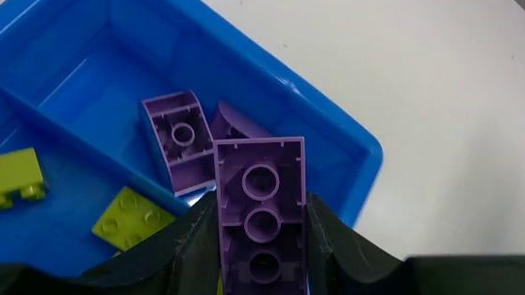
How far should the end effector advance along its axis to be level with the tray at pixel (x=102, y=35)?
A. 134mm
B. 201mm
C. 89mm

A

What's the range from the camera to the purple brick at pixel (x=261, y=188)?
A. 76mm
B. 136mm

B

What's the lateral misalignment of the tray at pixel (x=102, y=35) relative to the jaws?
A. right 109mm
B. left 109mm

B

